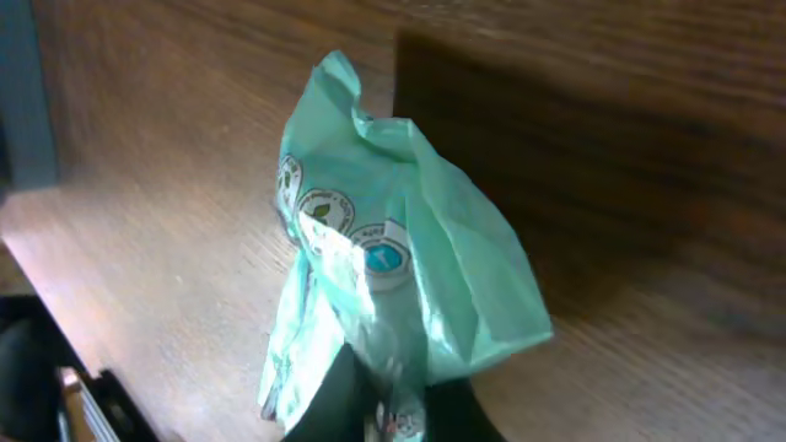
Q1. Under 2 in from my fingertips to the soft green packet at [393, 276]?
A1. Yes.

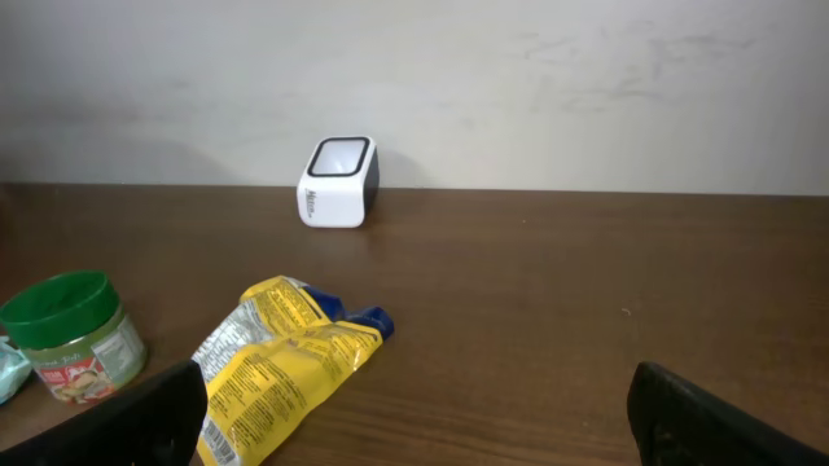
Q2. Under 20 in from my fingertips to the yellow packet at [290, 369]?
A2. Yes.

